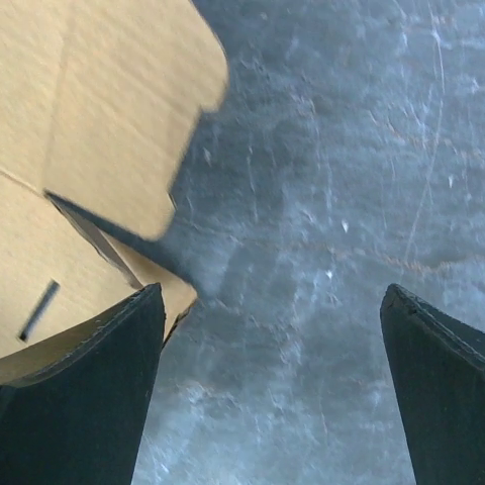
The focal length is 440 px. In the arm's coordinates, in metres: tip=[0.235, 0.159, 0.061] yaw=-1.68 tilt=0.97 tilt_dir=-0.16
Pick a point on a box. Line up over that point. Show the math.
Box: at (27, 100)
Going straight down, the gripper lands at: (264, 289)
Error right in the picture ~ -0.073 m
Error up in the picture ~ 0.056 m
Picture right, in the arm's axes = (cos(yaw), sin(yaw)) = (cos(-1.68), sin(-1.68)) = (-0.109, -0.994)
Picture up, in the arm's axes = (-sin(yaw), cos(yaw)) = (0.994, -0.109)
Move = error right * picture right + error up * picture up = -0.073 * (-0.109, -0.994) + 0.056 * (0.994, -0.109) = (0.064, 0.066) m
Target = tip + move = (0.235, 0.159) + (0.064, 0.066) = (0.299, 0.225) m
Distance to move = sqrt(0.064**2 + 0.066**2) = 0.092 m
Lined up before the move (within 0.02 m)? 0.092 >= 0.02, so no
